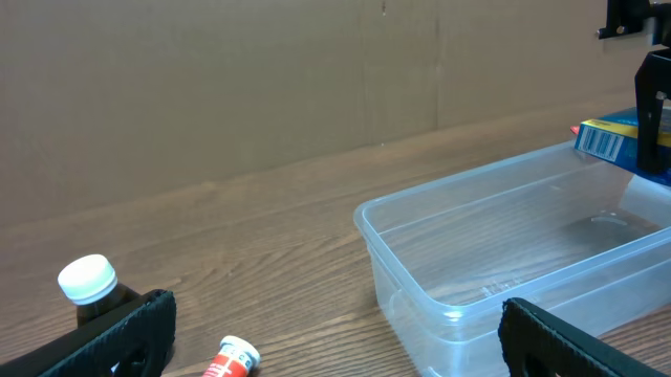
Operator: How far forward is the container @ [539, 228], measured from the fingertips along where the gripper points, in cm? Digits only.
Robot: 24.0
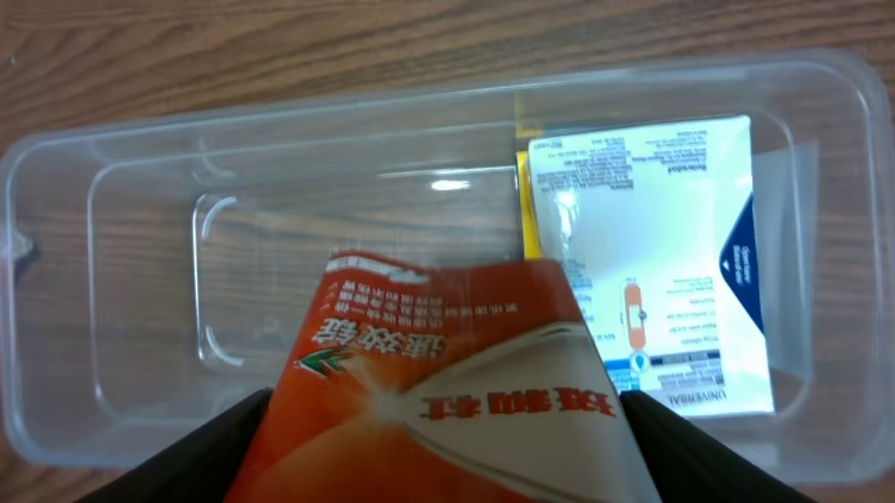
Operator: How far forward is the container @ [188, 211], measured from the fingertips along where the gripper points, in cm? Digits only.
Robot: 19.4
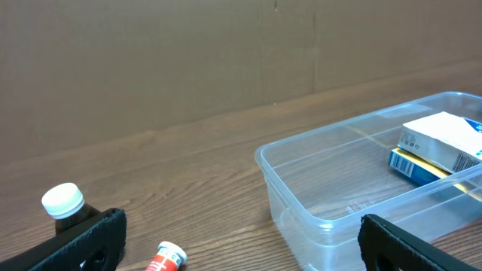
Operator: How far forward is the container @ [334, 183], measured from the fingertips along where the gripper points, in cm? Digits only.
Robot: 21.9
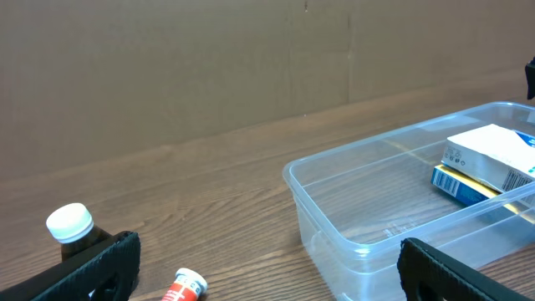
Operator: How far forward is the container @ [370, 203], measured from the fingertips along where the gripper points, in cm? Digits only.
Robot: 21.8
